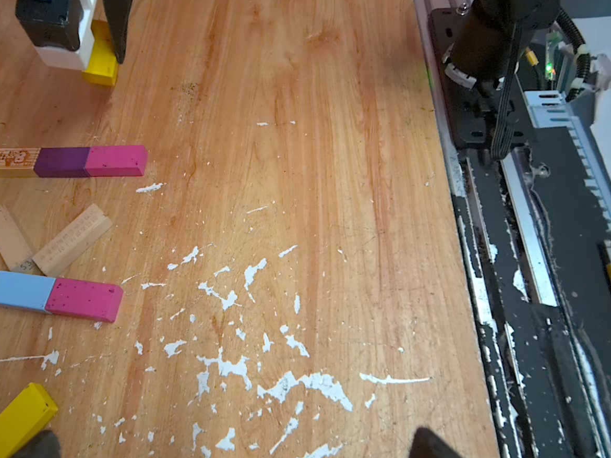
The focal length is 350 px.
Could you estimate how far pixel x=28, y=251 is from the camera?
About 28.6 centimetres.
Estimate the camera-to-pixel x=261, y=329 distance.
It's roughly 28.7 centimetres from the lens.
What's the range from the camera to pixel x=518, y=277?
The camera is 33.0 centimetres from pixel x=518, y=277.
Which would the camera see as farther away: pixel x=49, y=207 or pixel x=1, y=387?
Pixel x=49, y=207 is more distant.
